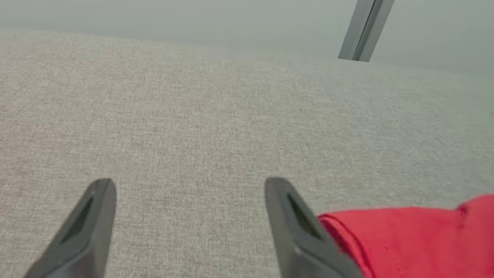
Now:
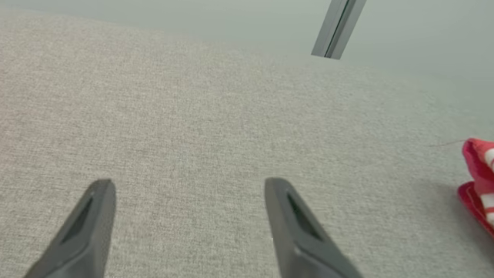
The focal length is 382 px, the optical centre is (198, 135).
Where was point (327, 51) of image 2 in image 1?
[355, 53]
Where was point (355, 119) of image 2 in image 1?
[409, 140]
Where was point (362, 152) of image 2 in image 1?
[423, 183]
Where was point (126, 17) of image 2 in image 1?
[140, 29]
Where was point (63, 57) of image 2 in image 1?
[71, 85]
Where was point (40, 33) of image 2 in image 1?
[46, 58]
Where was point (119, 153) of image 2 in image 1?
[136, 206]
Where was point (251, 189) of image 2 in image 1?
hidden
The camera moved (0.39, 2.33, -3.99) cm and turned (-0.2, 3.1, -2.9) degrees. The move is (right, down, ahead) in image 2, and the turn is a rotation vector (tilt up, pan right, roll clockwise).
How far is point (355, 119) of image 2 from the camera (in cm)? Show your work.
In image 1: (409, 140)
Lens distortion: small
Corrected for the turn = (409, 140) rotated by (0.2, -3.1, 2.9) degrees = (382, 148)
Shift in y = 148 - 119 = 29 px
Pixels from centre = 148 - 135 = 13 px
Depth = (focal length × move down - pixels from centre × move ahead) / shift = (382 × 2.33 - 13 × (-3.99)) / 29 = (890.06 - (-51.87)) / 29 = 941.93 / 29 = 32.5 cm
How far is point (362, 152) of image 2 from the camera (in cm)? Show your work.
In image 1: (423, 183)
Lens distortion: small
Corrected for the turn = (423, 183) rotated by (0.2, -3.1, 2.9) degrees = (393, 191)
Shift in y = 191 - 152 = 39 px
Pixels from centre = 191 - 135 = 56 px
Depth = (focal length × move down - pixels from centre × move ahead) / shift = (382 × 2.33 - 56 × (-3.99)) / 39 = (890.06 - (-223.44)) / 39 = 1113.5 / 39 = 28.6 cm
